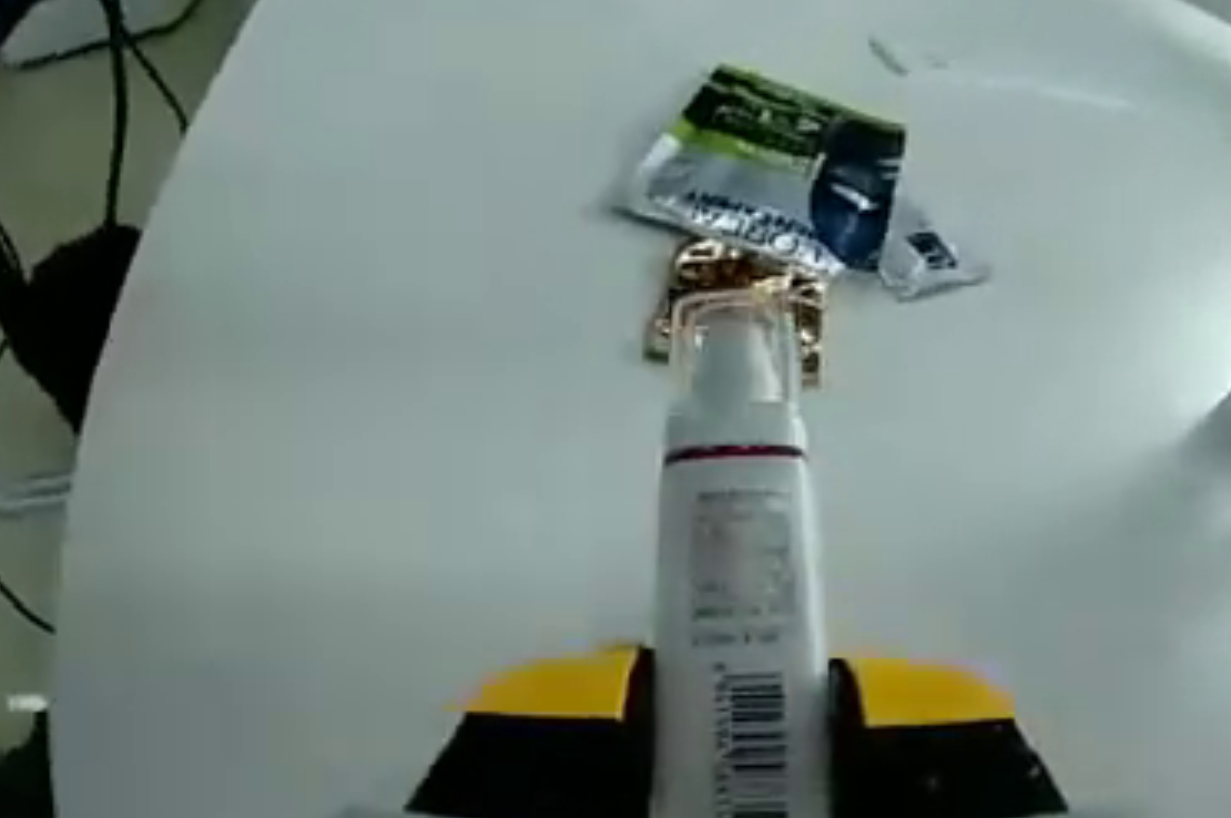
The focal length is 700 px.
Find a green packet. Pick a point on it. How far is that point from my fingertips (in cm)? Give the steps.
Where the fingertips would meet: at (694, 609), depth ≈ 12.4 cm
Green packet: at (773, 171), depth ≈ 33.0 cm
Forward = object depth − fingertip depth = 33.0 − 12.4 = 20.6 cm
Right of the fingertips ≈ 3.4 cm
Down from the fingertips ≈ -13.1 cm
Total distance = √(forward² + right² + down²) = √(20.6² + 3.4² + (-13.1)²) = 24.6 cm
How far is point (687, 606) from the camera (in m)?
0.108
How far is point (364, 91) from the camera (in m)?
0.330
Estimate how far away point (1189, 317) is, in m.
0.338
